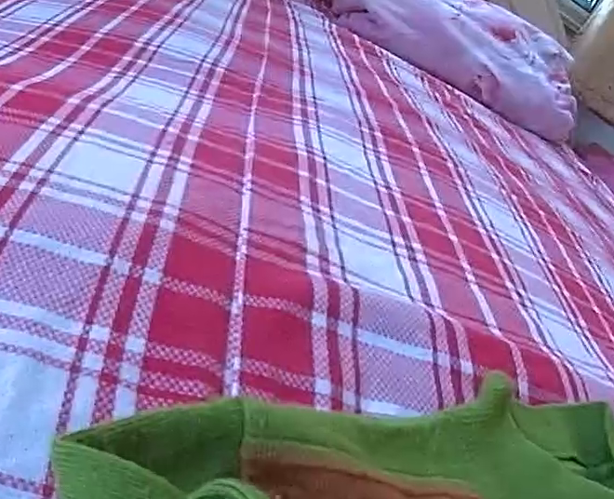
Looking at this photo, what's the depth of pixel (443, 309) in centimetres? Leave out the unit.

32.9

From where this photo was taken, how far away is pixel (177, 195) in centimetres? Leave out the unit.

29.4

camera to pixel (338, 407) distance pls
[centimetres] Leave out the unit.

22.0

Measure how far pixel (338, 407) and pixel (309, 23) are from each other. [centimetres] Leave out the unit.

86.9

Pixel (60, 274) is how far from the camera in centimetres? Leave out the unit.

21.0

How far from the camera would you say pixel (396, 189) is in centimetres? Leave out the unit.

45.6

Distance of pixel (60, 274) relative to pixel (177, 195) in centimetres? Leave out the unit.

9.6

